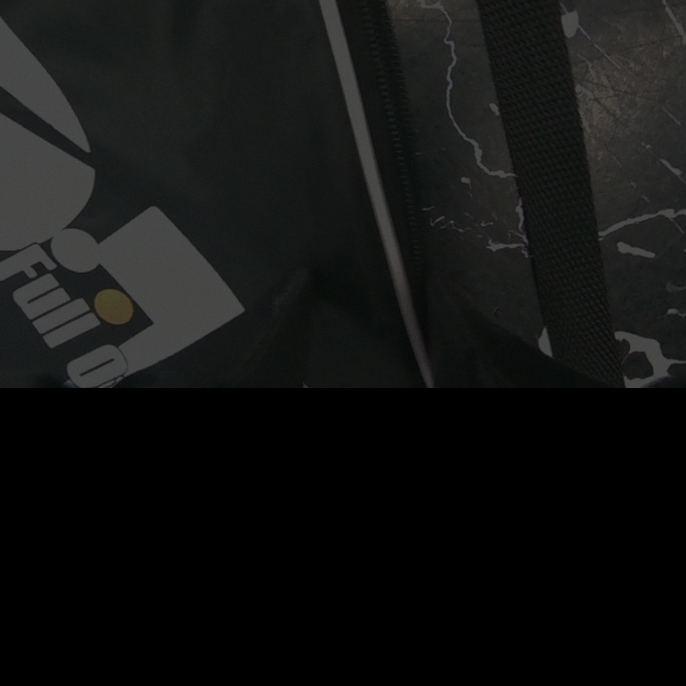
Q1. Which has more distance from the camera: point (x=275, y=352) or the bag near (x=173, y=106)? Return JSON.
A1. {"answer": "bag near (x=173, y=106)"}

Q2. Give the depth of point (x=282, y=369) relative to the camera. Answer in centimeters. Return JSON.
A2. {"answer_cm": 9.9}

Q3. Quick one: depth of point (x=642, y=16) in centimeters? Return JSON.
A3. {"answer_cm": 12.7}

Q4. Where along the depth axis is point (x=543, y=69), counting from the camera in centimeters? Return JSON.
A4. {"answer_cm": 13.3}

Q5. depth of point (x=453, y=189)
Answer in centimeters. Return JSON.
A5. {"answer_cm": 14.4}

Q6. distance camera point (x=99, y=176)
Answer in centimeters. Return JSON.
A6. {"answer_cm": 14.8}

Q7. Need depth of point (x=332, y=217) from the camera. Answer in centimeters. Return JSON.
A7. {"answer_cm": 14.5}

